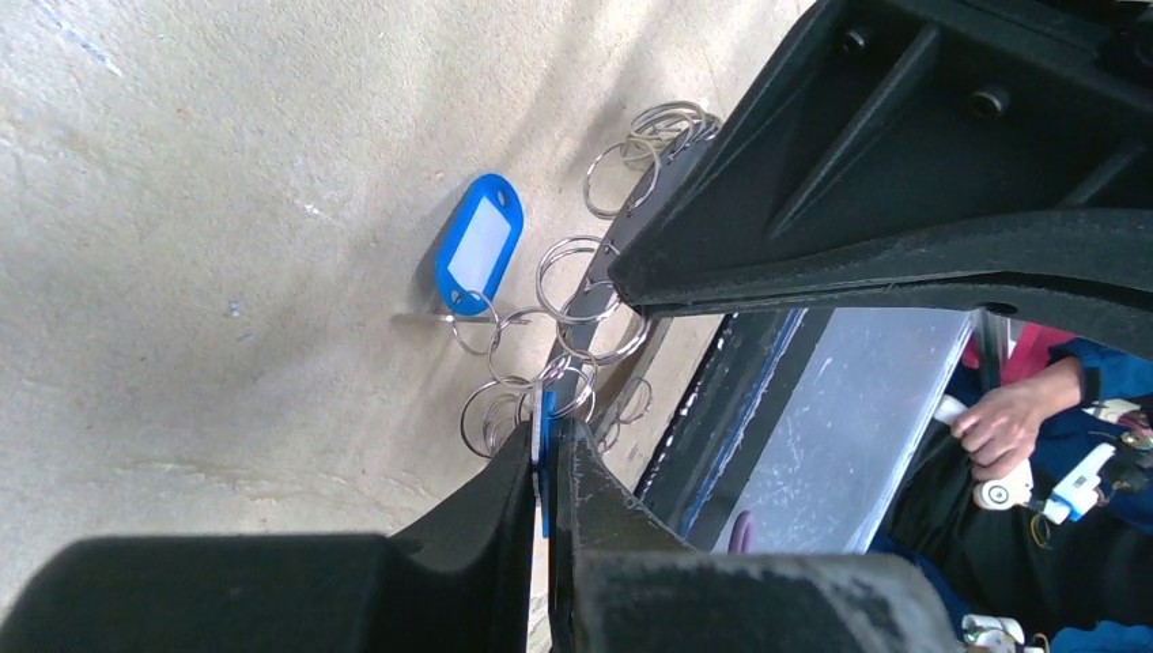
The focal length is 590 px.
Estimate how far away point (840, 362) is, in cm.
44.1
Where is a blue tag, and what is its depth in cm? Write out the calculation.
Position in the image: (473, 255)
Edges: (451, 309), (506, 180)
Size in the image = √((506 - 451)² + (309 - 180)²) = 140 px
True size ≈ 4.3 cm
Distance from the camera = focal length · true size / size in the image = 590 · 4.3 / 140 = 18.1 cm
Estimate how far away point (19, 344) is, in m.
0.116
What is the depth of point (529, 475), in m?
0.108
